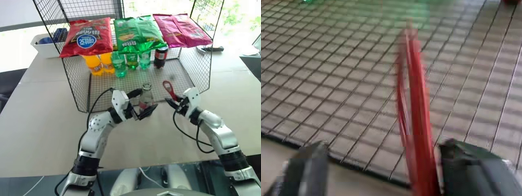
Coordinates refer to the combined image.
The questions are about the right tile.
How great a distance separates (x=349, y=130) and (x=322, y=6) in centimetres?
19.4

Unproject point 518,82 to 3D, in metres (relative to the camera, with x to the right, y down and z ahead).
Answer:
(0.080, -0.009, 0.198)

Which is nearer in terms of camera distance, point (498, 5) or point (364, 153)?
point (364, 153)

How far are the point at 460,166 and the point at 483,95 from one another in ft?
0.382

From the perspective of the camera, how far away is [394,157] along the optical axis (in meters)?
0.148

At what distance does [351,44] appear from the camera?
24.8cm

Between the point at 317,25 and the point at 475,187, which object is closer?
the point at 475,187

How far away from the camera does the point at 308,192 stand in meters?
0.065

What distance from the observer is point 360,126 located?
6.61 inches

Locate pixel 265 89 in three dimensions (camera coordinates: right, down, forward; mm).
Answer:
(-89, -6, 200)

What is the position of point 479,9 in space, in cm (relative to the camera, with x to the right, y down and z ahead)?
(8.0, -8.1, 28.7)

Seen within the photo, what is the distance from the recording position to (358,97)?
190 millimetres

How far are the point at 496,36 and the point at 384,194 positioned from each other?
6.68 inches

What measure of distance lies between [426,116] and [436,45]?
0.556 ft

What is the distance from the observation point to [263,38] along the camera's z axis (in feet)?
0.861

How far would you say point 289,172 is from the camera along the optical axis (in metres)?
0.071

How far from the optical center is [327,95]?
0.192 m

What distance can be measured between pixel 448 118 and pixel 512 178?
104 mm

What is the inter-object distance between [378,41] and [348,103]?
8.5 cm

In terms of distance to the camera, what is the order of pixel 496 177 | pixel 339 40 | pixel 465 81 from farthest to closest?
1. pixel 339 40
2. pixel 465 81
3. pixel 496 177

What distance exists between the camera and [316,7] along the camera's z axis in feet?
1.017

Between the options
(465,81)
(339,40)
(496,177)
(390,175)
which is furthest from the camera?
(339,40)

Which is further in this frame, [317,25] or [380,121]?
[317,25]
